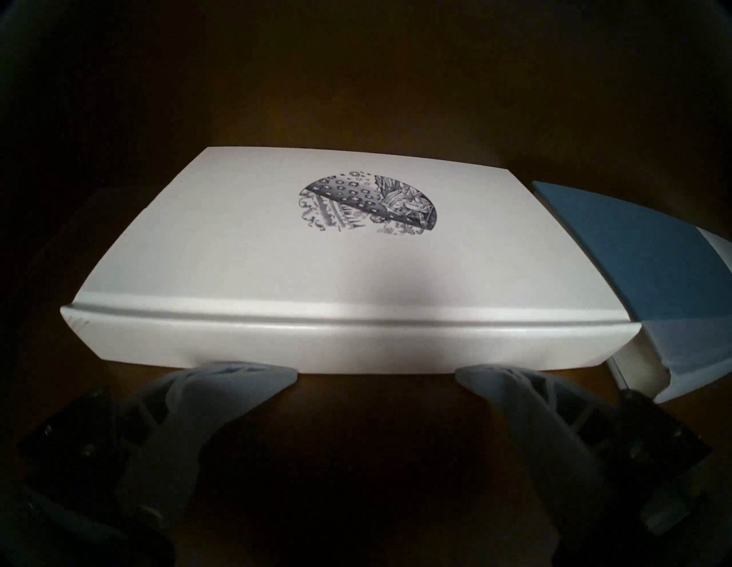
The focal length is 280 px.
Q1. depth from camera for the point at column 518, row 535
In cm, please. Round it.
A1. 7

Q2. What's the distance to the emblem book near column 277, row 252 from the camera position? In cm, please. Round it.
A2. 11

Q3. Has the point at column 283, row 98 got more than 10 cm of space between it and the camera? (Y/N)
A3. Y.

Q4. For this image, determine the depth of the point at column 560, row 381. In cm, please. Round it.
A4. 7

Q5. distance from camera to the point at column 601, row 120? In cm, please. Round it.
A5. 18

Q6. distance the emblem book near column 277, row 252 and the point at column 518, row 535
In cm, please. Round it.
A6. 13

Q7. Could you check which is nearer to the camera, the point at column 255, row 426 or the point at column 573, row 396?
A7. point at column 573, row 396

